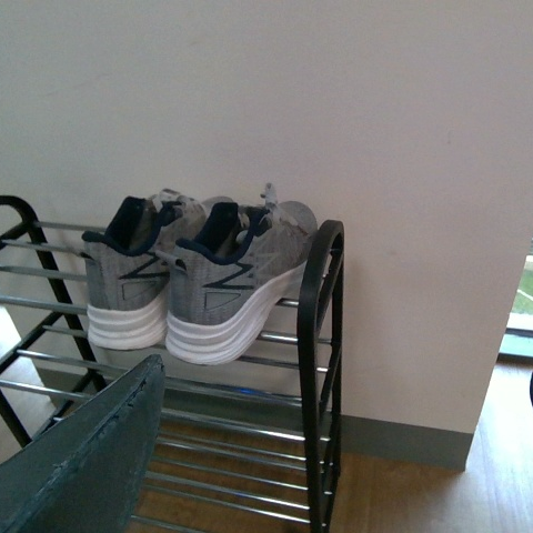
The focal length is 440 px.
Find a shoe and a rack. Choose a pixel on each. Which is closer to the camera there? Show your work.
Shoe: at (231, 272), depth ≈ 38.0 cm
Rack: at (249, 455), depth ≈ 89.4 cm
Comparison: 38.0 < 89.4
Answer: shoe
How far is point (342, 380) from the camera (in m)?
0.77
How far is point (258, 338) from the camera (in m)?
0.45
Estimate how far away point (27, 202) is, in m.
0.64
